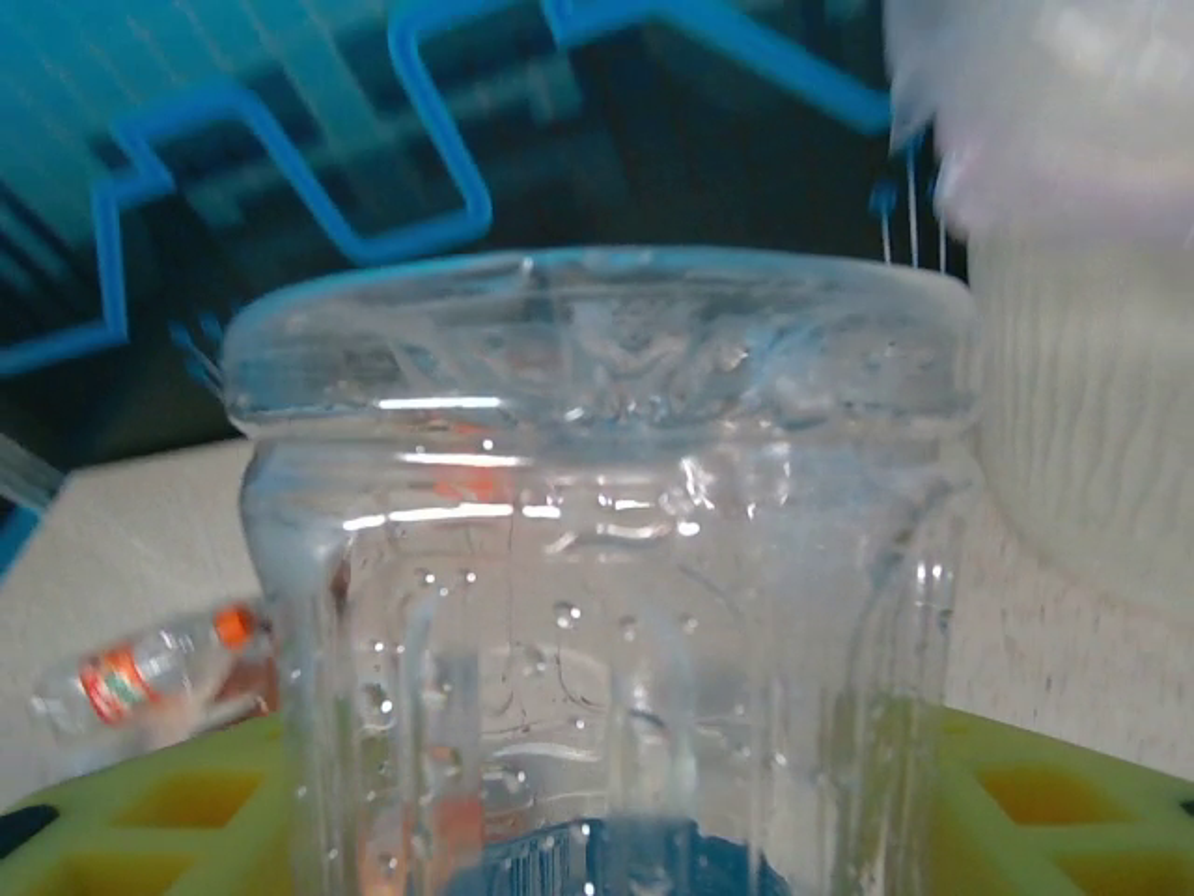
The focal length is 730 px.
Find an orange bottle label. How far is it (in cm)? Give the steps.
Location: (114, 686)
Endpoints: (100, 656), (131, 711)
Size in pixels = √((131 - 100)² + (711 - 656)²) = 63 px
True size ≈ 4.5 cm
Distance from the camera = focal length × true size / size in pixels = 730 × 4.5 / 63 = 52.1 cm
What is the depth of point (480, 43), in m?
0.435
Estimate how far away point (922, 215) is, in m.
0.493
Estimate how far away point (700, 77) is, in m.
0.438
